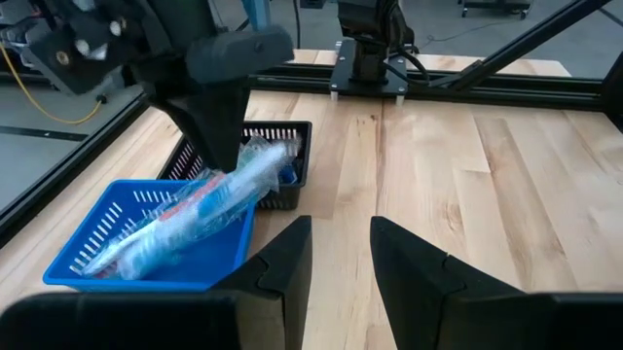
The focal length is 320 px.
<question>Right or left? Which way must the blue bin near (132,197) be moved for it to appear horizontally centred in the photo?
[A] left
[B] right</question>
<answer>B</answer>
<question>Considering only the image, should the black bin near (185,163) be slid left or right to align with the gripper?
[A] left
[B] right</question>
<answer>B</answer>
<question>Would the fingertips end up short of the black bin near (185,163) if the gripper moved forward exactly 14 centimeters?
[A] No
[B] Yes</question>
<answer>B</answer>
